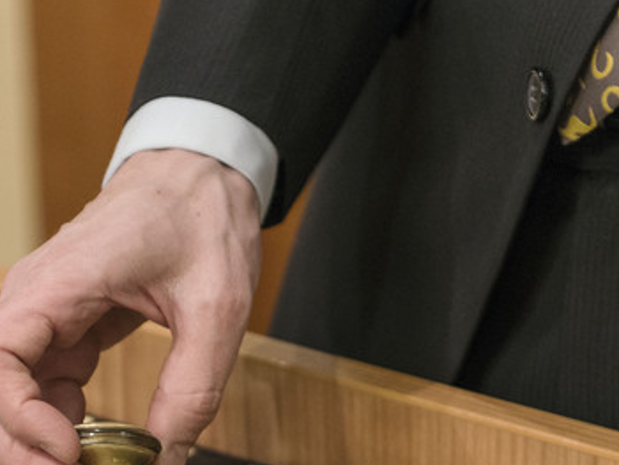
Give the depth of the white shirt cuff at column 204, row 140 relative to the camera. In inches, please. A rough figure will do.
Its depth is about 50 inches.

